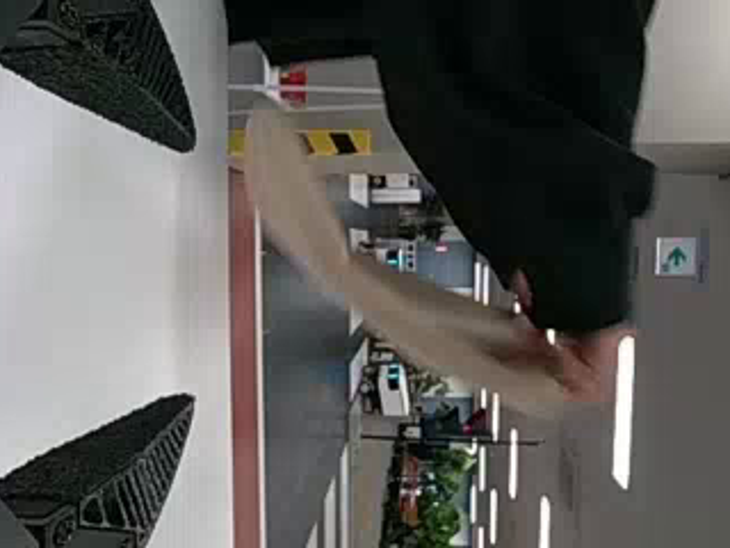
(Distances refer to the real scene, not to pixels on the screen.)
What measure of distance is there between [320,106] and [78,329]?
1.83 meters

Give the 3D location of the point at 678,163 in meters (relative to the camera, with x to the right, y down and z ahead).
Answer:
(1.549, -0.547, 2.342)

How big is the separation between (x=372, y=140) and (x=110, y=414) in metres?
1.90

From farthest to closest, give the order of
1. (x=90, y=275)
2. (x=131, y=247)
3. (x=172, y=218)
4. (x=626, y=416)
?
(x=626, y=416) > (x=172, y=218) > (x=131, y=247) > (x=90, y=275)

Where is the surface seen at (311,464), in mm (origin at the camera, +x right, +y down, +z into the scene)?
(-484, 1745, 4550)

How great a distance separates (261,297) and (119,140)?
2841mm

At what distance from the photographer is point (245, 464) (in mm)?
2921

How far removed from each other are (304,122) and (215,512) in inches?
70.41

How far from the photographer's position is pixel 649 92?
6.322ft

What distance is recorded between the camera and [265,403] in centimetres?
329.4

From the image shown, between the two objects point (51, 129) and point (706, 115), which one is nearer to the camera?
point (51, 129)

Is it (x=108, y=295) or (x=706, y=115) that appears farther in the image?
(x=706, y=115)

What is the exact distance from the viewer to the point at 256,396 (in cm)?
312.1

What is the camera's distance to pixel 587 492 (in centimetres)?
490.0

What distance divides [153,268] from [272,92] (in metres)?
1.56

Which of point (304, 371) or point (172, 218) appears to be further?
point (304, 371)

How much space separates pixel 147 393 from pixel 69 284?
0.14 m

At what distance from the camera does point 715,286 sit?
2.72 meters

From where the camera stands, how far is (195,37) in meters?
0.51

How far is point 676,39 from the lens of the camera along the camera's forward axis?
190.7cm

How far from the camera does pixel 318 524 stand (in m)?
4.45

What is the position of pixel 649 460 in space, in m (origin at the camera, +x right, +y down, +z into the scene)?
(2.115, 1.386, 3.550)

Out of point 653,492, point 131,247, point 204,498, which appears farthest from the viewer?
point 653,492
